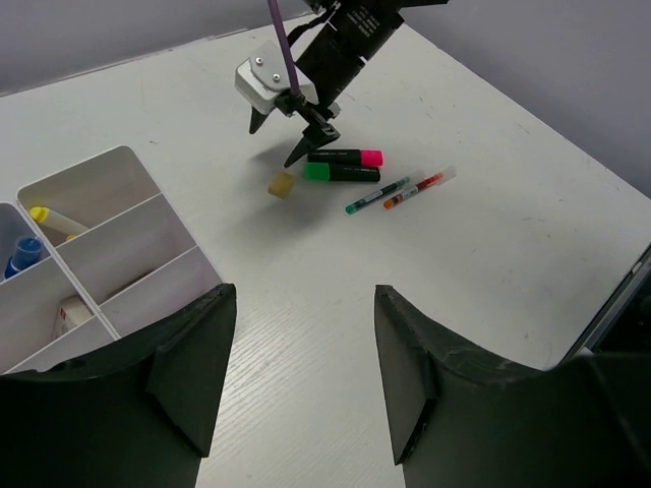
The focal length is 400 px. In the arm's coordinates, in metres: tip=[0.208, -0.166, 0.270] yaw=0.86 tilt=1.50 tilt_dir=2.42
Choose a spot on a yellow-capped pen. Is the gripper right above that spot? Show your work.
Yellow-capped pen: pixel (56, 220)
Where the gripper would land: (258, 428)
Error right in the image ≈ -0.185 m
Error up in the image ≈ 0.131 m
Image right, in the arm's axes = (cos(yaw), sin(yaw)) = (cos(0.86), sin(0.86)) = (0.652, 0.758)
Image up, in the arm's axes = (-sin(yaw), cos(yaw)) = (-0.758, 0.652)
Move = error right × image right + error up × image up = -0.185 × (0.652, 0.758) + 0.131 × (-0.758, 0.652) = (-0.220, -0.055) m
New position = tip + move = (0.208, -0.166) + (-0.220, -0.055) = (-0.012, -0.221) m
Distance to move = √((-0.220)² + (-0.055)²) = 0.227 m
Lined up (within 0.02 m)? 0.227 ≥ 0.02, so no
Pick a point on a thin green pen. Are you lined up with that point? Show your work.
Thin green pen: pixel (376, 196)
Where the gripper would land: (258, 428)
Error right in the image ≈ 0.128 m
Error up in the image ≈ 0.290 m
Image right, in the arm's axes = (cos(yaw), sin(yaw)) = (cos(0.86), sin(0.86)) = (0.652, 0.758)
Image up, in the arm's axes = (-sin(yaw), cos(yaw)) = (-0.758, 0.652)
Move = error right × image right + error up × image up = 0.128 × (0.652, 0.758) + 0.290 × (-0.758, 0.652) = (-0.136, 0.286) m
New position = tip + move = (0.208, -0.166) + (-0.136, 0.286) = (0.072, 0.120) m
Distance to move = √((-0.136)² + 0.286²) = 0.317 m
Lined up (within 0.02 m)? 0.317 ≥ 0.02, so no
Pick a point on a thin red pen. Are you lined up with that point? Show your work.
Thin red pen: pixel (416, 187)
Where the gripper would land: (258, 428)
Error right in the image ≈ 0.189 m
Error up in the image ≈ 0.318 m
Image right, in the arm's axes = (cos(yaw), sin(yaw)) = (cos(0.86), sin(0.86)) = (0.652, 0.758)
Image up, in the arm's axes = (-sin(yaw), cos(yaw)) = (-0.758, 0.652)
Move = error right × image right + error up × image up = 0.189 × (0.652, 0.758) + 0.318 × (-0.758, 0.652) = (-0.118, 0.351) m
New position = tip + move = (0.208, -0.166) + (-0.118, 0.351) = (0.090, 0.185) m
Distance to move = √((-0.118)² + 0.351²) = 0.370 m
Lined up (within 0.02 m)? 0.370 ≥ 0.02, so no
